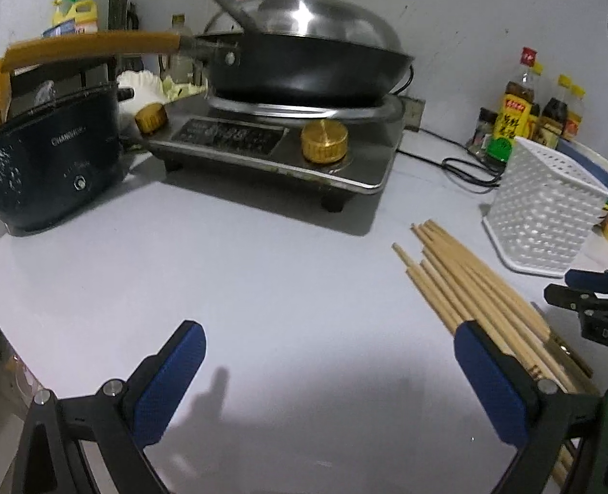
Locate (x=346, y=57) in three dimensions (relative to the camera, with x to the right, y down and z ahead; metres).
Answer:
(0.040, -0.193, 0.255)

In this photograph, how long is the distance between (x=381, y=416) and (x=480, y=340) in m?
0.090

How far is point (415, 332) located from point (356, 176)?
0.130m

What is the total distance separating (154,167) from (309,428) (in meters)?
0.385

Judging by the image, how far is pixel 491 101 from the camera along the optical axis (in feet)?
1.644

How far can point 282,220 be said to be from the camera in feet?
0.956

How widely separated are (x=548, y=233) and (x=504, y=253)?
0.183 feet

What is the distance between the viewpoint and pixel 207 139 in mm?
279

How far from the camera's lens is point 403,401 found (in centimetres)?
15.4

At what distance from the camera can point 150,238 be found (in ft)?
0.841

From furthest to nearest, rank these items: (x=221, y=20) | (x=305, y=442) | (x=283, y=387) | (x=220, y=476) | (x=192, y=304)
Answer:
(x=221, y=20), (x=192, y=304), (x=283, y=387), (x=305, y=442), (x=220, y=476)

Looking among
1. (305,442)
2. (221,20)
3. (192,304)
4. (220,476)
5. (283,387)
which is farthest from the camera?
(221,20)

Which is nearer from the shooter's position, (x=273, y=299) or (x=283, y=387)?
(x=283, y=387)

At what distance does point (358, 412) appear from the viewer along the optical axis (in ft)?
0.489

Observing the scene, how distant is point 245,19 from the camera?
0.204 meters

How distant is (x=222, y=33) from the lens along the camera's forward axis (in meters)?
0.241

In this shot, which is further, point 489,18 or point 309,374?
point 489,18

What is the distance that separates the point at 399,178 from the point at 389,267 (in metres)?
0.192

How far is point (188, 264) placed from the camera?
0.235 meters

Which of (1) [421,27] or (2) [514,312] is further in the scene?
(1) [421,27]

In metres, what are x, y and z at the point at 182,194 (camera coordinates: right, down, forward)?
(-0.142, -0.060, 0.322)

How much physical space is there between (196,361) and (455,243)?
26.2 centimetres

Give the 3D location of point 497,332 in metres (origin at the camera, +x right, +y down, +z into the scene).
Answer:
(0.151, 0.070, 0.190)
